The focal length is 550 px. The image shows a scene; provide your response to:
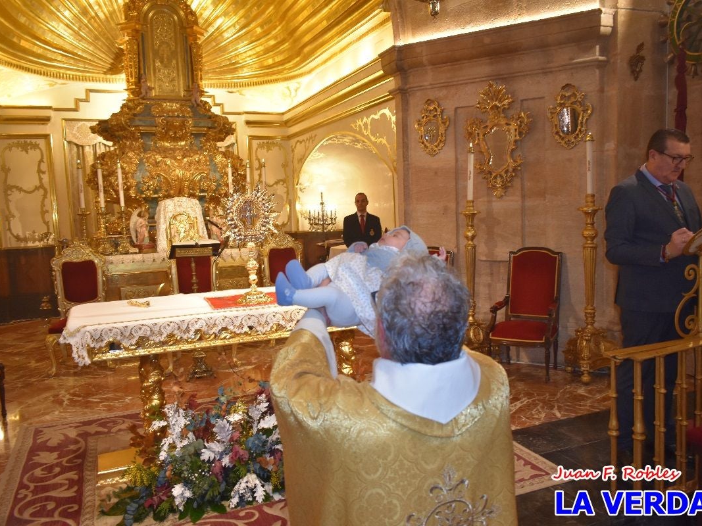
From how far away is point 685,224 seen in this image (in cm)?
325

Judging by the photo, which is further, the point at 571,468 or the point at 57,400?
the point at 57,400

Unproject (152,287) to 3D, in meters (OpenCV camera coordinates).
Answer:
(-2.78, 0.35, 7.80)

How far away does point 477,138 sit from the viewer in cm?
597

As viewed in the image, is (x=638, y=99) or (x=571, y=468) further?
(x=638, y=99)

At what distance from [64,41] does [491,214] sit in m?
10.0

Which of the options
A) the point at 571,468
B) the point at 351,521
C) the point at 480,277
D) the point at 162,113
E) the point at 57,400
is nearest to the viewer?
the point at 351,521

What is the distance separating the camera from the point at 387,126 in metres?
8.29

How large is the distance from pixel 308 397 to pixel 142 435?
8.87 ft

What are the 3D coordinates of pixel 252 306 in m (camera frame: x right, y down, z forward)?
(-0.70, 0.31, 3.92)

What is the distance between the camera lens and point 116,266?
25.6ft

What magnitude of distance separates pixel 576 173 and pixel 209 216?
689 cm

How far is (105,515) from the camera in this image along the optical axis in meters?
3.15

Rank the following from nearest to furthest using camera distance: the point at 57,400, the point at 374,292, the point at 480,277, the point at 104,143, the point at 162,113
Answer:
1. the point at 374,292
2. the point at 57,400
3. the point at 480,277
4. the point at 162,113
5. the point at 104,143

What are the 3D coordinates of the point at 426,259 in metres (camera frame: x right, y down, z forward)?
(0.19, -0.01, 1.38)

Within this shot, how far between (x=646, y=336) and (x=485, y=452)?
7.67 ft

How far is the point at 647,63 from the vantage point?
530 cm

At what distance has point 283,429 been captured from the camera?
1497mm

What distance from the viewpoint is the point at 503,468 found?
1.46 meters

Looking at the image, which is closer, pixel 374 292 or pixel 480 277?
pixel 374 292

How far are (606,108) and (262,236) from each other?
3.66 m

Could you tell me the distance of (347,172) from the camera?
39.1 ft

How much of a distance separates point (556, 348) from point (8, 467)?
15.8ft
